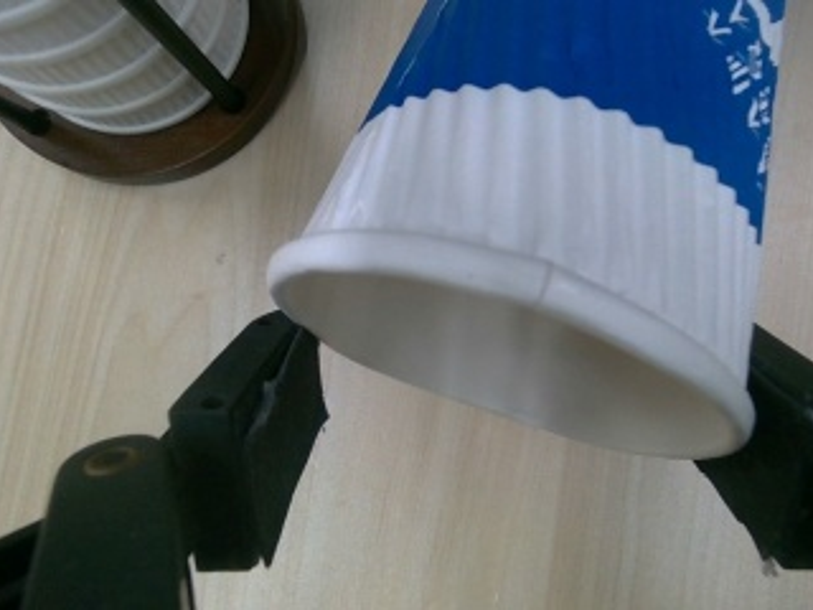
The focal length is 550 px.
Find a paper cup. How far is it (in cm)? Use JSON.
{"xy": [522, 260], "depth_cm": 5.1}
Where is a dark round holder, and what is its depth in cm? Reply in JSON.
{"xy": [174, 153], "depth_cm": 18.0}
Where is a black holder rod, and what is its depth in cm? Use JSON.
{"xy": [163, 24], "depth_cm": 13.2}
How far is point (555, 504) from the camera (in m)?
0.183
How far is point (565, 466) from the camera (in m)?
0.184
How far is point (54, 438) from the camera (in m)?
0.184
